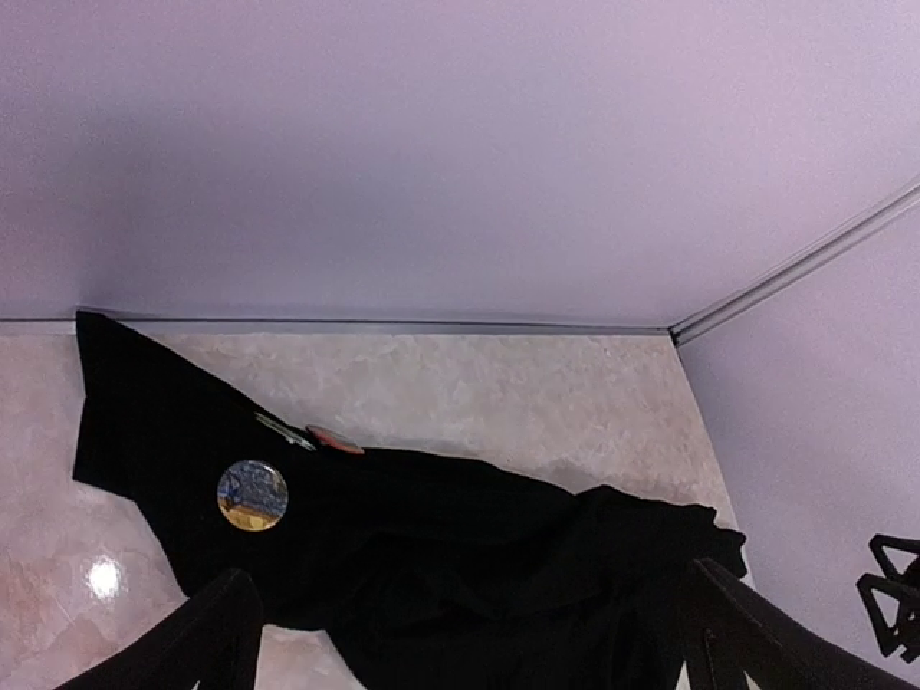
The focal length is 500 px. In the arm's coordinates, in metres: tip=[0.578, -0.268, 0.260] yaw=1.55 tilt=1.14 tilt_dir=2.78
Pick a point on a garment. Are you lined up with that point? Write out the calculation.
Garment: pixel (449, 574)
Where the gripper would land if it went straight down: (225, 605)
Gap right in the picture ≈ 0.140 m
Gap up in the picture ≈ 0.038 m
Picture right, in the arm's axes = (cos(yaw), sin(yaw)) = (cos(1.55), sin(1.55)) = (0.021, 1.000)
Picture up, in the arm's axes = (-sin(yaw), cos(yaw)) = (-1.000, 0.021)
Move = gap right * picture right + gap up * picture up = 0.140 * (0.021, 1.000) + 0.038 * (-1.000, 0.021) = (-0.035, 0.141) m
Target = tip + move = (0.578, -0.268) + (-0.035, 0.141) = (0.543, -0.127) m
Length of the move = sqrt((-0.035)^2 + 0.141^2) = 0.145 m
Lined up (within 0.02 m)? 0.145 >= 0.02, so no
